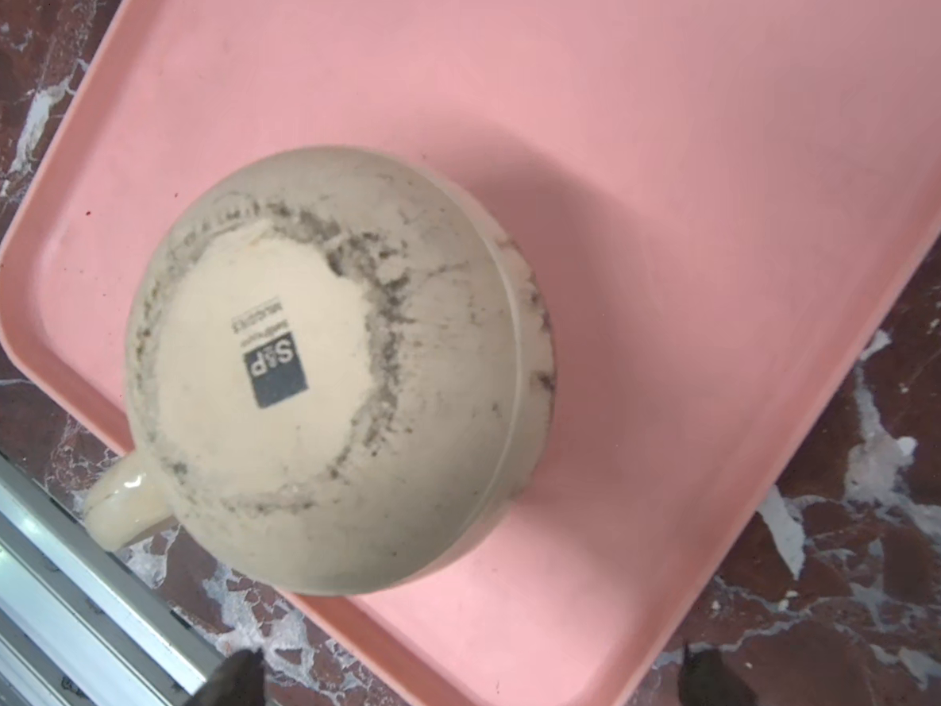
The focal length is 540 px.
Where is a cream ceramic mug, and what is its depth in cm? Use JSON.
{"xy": [339, 353], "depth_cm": 9.5}
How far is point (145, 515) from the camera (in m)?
0.136
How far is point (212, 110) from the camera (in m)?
0.204
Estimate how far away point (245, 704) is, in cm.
8.7
